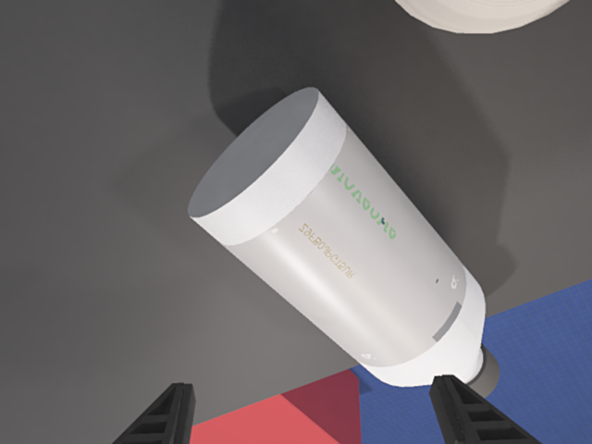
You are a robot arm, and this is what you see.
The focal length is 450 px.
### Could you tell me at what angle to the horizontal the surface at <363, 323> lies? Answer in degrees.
Approximately 2°

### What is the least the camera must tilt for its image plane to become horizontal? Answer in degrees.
Approximately 37°

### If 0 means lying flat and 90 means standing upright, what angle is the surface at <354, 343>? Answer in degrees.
Approximately 24°

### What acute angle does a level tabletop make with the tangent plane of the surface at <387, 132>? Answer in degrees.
Approximately 0°

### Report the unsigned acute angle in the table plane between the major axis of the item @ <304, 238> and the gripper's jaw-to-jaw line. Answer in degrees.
Approximately 49°

